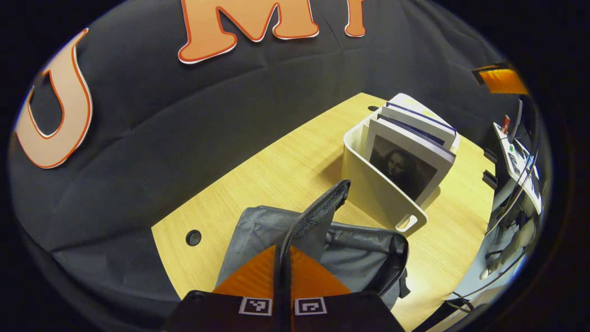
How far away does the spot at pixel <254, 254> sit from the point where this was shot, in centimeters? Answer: 34.1
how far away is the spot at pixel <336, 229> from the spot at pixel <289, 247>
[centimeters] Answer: 26.8
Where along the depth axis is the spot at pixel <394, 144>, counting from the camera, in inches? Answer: 11.0
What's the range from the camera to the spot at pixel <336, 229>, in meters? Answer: 0.362
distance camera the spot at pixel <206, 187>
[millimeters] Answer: 536
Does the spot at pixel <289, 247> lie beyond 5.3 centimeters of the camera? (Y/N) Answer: Y
